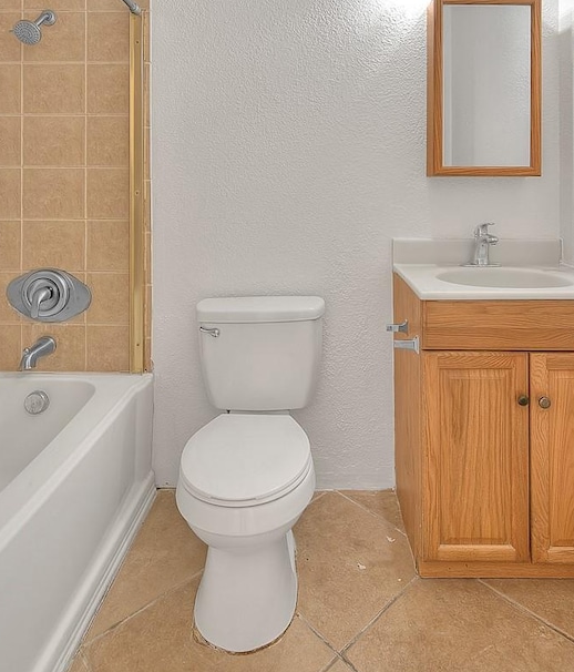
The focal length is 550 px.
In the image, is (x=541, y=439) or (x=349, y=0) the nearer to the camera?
(x=541, y=439)

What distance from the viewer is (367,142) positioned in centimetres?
197

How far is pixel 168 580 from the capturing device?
5.34 ft

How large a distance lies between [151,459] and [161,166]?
3.59 ft

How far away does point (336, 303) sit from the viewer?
2053 millimetres

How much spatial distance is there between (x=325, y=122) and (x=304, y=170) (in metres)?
0.18

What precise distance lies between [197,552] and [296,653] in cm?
50

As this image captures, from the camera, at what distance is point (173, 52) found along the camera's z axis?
1.95m

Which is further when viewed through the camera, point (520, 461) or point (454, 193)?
point (454, 193)

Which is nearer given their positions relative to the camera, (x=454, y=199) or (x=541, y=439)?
(x=541, y=439)

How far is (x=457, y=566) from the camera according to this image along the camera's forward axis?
161 centimetres

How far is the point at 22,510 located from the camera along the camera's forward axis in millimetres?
1150

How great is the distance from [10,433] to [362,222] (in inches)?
55.5

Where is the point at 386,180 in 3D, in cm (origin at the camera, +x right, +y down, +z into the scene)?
(36, -57, 199)

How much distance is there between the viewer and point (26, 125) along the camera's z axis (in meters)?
1.94

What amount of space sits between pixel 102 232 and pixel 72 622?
1250 millimetres

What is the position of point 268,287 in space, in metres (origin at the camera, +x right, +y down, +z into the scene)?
(-0.07, -0.18, 2.05)

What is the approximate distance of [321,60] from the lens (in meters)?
1.94

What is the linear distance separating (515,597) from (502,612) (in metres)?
0.08

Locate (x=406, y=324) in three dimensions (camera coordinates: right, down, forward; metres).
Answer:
(0.38, -0.04, 1.77)

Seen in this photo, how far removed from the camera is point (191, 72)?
195 cm
